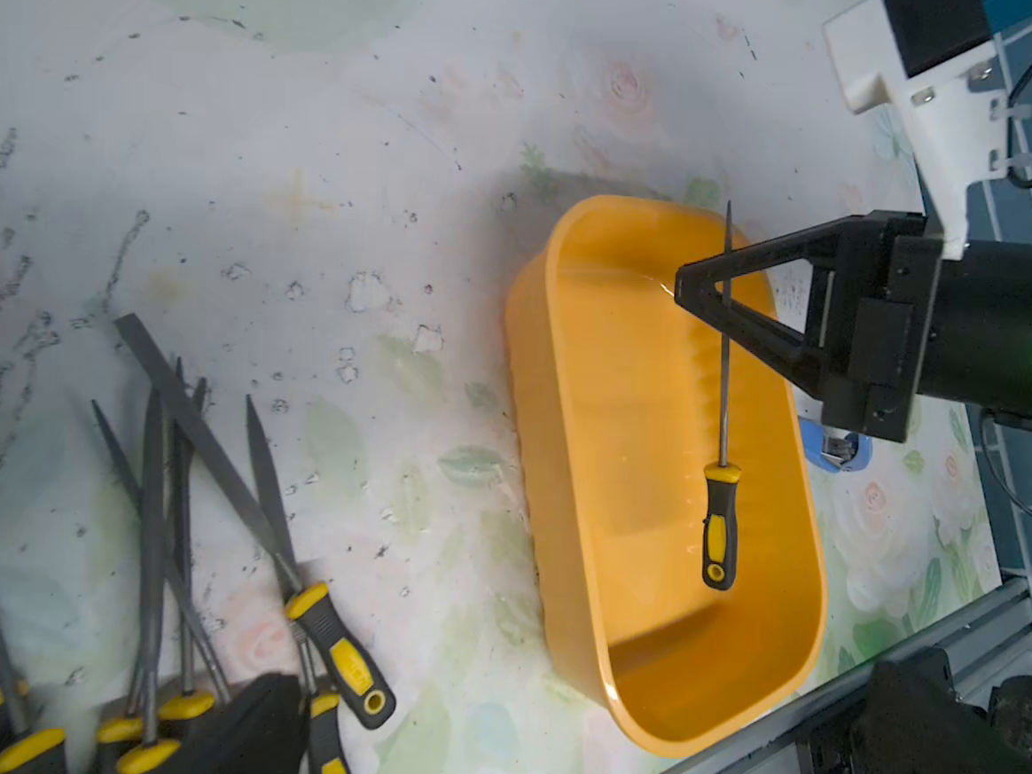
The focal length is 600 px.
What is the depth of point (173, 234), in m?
0.240
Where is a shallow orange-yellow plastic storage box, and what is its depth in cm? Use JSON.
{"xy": [670, 650], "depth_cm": 33.9}
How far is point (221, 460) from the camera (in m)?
0.232
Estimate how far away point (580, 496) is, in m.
0.253
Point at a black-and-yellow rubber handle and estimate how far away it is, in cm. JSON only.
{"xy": [723, 473], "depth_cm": 29.0}
